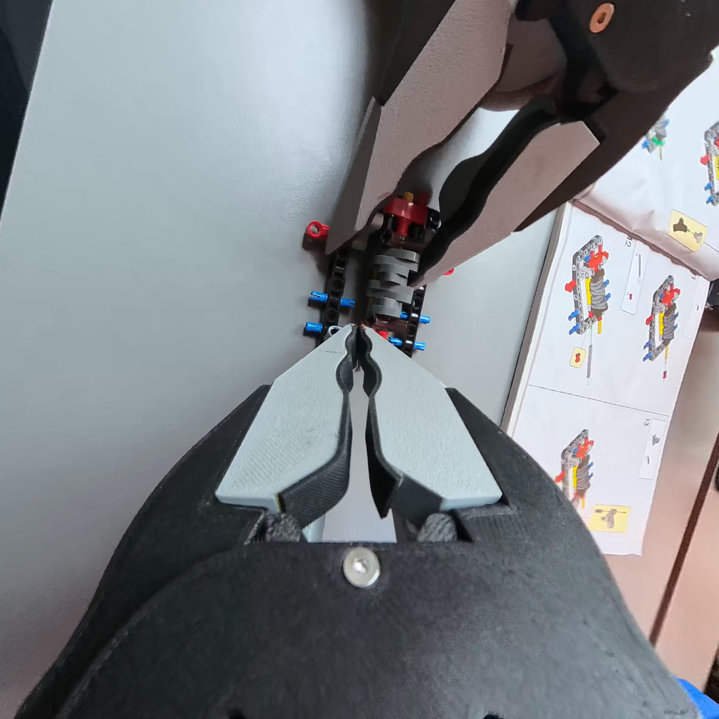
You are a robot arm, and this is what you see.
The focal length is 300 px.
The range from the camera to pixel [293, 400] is 9.1cm.
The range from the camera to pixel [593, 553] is 5.6cm.
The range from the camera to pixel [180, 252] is 14.0cm.
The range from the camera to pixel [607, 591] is 5.1cm.
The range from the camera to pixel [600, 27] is 8.9cm.
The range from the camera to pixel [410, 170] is 17.1cm.
